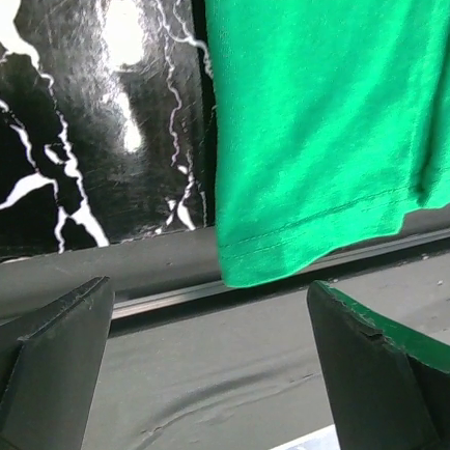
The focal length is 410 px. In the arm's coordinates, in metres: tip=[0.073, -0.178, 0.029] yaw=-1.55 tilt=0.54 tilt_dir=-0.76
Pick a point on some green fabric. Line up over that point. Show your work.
Green fabric: pixel (373, 105)
Going straight down, the gripper lands at: (186, 259)
Gap right in the picture ~ 0.075 m
Gap up in the picture ~ 0.060 m
Picture right, in the arm's axes = (cos(yaw), sin(yaw)) = (cos(-1.55), sin(-1.55)) = (0.021, -1.000)
Picture up, in the arm's axes = (-sin(yaw), cos(yaw)) = (1.000, 0.021)
Move = gap right * picture right + gap up * picture up = 0.075 * (0.021, -1.000) + 0.060 * (1.000, 0.021) = (0.062, -0.074) m
New position = tip + move = (0.073, -0.178) + (0.062, -0.074) = (0.135, -0.252) m
Distance to move = sqrt(0.062**2 + (-0.074)**2) = 0.097 m
Lined up already (within 0.02 m)? 0.097 >= 0.02, so no
